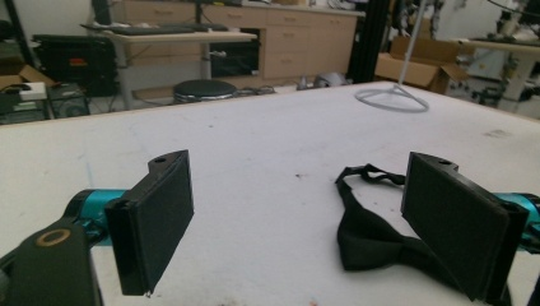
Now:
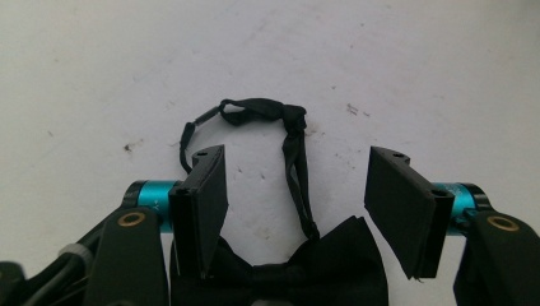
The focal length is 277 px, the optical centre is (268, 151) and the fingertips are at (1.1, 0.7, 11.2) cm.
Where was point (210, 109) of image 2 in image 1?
[356, 169]
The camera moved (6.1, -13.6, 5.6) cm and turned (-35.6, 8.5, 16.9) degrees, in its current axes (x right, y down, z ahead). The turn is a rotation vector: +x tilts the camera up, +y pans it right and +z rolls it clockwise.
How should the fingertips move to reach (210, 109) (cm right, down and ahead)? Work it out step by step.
Same point in image 1: (356, 169)
Lens distortion: small
With the camera's turn undone = (356, 169) rotated by (35.6, -8.5, -16.9) degrees = (298, -43)
Disparity in y = -43 - 109 = -152 px
Pixels from centre = -43 - 151 = -194 px
Depth = (focal length * move down - pixels from centre * move ahead) / disparity = (277 * (-13.6) - (-194) * 5.6) / (-152) = (-3767.2 - (-1086.4)) / (-152) = -2680.8 / (-152) = 17.6 cm
Right of the camera = (x - centre x) * depth / focal length = (210 - 268) * 17.6 / 277 = -3.7 cm
Down from the camera = (y - centre y) * depth / focal length = (109 - 151) * 17.6 / 277 = -2.7 cm
Offset = (right, down, depth) - fingertips = (-3.7, -2.7, 17.6) - (1.1, 0.7, 11.2) = (-4.8, -3.4, 6.4) cm
If I closed now, would that point be between the fingertips? no
